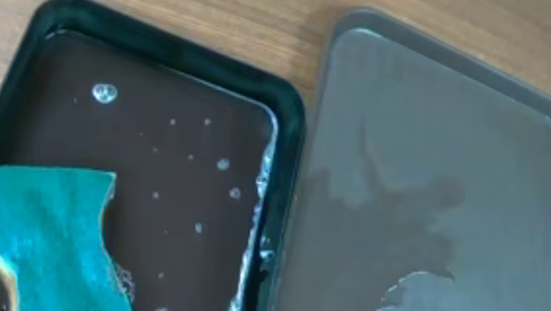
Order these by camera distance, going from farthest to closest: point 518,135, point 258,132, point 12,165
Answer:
point 518,135, point 258,132, point 12,165

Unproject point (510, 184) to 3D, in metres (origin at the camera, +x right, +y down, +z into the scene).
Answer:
(0.212, 0.026, 0.554)

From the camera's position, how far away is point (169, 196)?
426 millimetres

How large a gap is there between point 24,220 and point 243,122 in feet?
0.530

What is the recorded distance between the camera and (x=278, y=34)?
50.5 centimetres

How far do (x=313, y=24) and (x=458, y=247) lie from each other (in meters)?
0.219

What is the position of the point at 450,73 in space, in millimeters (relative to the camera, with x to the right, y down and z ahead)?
(160, -75, 564)

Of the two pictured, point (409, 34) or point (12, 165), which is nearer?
point (12, 165)

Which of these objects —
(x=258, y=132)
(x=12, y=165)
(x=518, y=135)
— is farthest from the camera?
(x=518, y=135)

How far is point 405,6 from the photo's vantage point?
569 millimetres

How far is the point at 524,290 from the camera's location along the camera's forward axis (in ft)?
1.721

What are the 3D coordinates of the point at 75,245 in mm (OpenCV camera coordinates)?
(-110, 49, 370)

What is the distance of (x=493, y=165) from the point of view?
1.813 feet

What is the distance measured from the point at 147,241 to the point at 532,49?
1.422 feet

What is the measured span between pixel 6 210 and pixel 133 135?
0.312ft

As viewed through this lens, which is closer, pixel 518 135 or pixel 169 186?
pixel 169 186

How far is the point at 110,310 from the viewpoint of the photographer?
368mm

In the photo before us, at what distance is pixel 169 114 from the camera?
441 millimetres

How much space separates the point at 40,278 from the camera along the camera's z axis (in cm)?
35.8

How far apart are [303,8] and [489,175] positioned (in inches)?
8.57

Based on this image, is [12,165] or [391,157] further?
[391,157]

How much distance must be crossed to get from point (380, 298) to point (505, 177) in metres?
0.176

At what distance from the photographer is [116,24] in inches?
16.50
